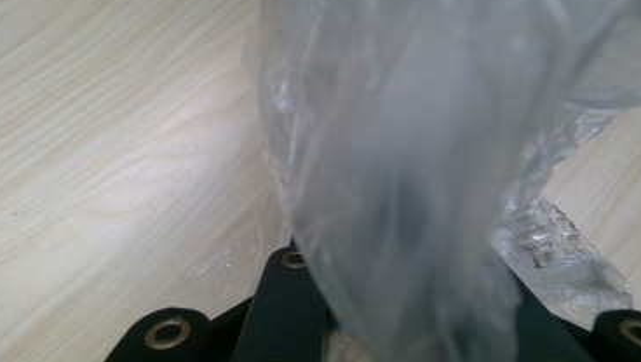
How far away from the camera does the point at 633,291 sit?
0.582 ft

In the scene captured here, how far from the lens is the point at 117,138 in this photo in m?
0.192

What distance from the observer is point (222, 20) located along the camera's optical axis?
0.215 m

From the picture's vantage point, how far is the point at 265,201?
0.607ft

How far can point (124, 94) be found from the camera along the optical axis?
20.0 cm

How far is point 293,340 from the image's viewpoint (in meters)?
0.059

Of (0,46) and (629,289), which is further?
(0,46)

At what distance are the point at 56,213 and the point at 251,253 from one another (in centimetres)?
9.5

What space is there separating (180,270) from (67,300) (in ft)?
0.164

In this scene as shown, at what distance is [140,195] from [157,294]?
0.158 ft

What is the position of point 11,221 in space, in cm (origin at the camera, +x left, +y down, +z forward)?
(14.4, 1.9, 17.9)

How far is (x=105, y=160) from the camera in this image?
189 mm

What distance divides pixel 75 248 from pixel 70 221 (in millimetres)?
13

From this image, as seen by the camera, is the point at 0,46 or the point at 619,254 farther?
the point at 0,46

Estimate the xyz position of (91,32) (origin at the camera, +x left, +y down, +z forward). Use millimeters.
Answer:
(126, -82, 211)

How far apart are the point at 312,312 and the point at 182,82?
172 millimetres

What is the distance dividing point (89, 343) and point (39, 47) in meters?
0.157

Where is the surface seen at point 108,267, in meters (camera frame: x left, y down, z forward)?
(0.097, 0.039, 0.174)

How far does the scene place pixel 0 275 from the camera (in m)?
0.172

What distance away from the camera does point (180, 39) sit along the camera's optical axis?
21.0 centimetres
